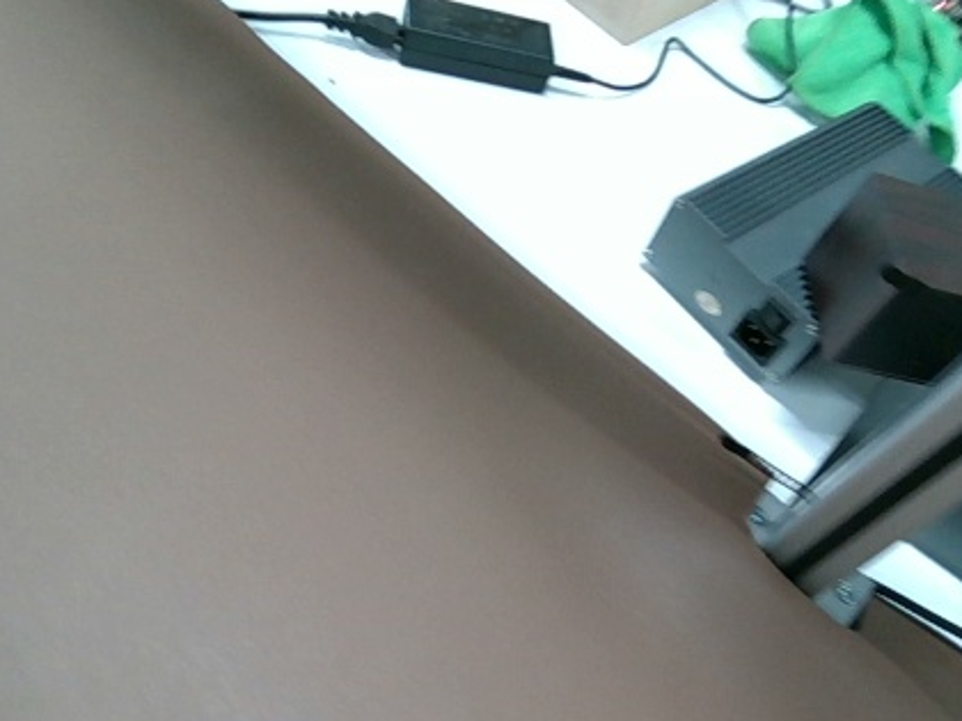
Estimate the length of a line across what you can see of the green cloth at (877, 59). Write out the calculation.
Physical size: about 16.6 cm
Edge pixels: (762, 18), (954, 87)
Size in the image = sqrt((954 - 762)^2 + (87 - 18)^2) = 204 px
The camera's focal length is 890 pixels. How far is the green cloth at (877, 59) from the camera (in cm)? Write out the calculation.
Distance = focal length * physical size / size in the image = 890 * 16.6 / 204 = 72.4 cm
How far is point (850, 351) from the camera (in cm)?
45.9
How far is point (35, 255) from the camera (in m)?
0.43
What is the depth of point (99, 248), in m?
0.45
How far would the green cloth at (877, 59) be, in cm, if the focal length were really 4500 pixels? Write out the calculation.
Distance = focal length * physical size / size in the image = 4500 * 16.6 / 204 = 366.2 cm
